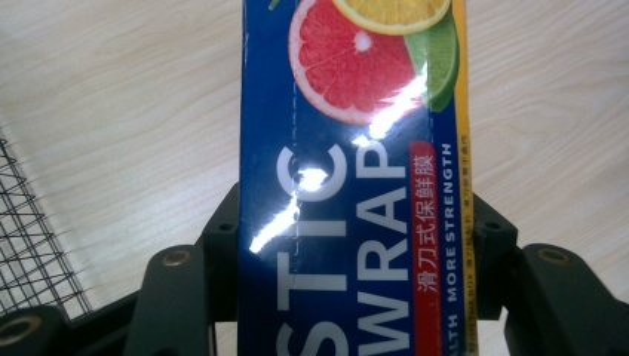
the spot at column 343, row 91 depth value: 7 cm
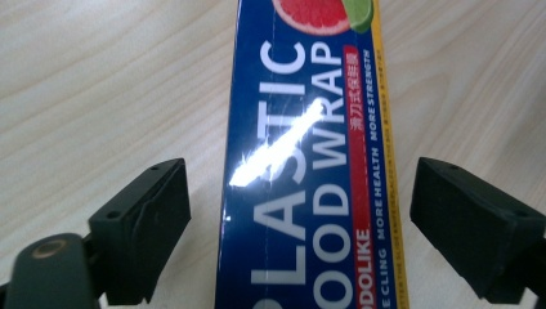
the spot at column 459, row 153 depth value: 15 cm
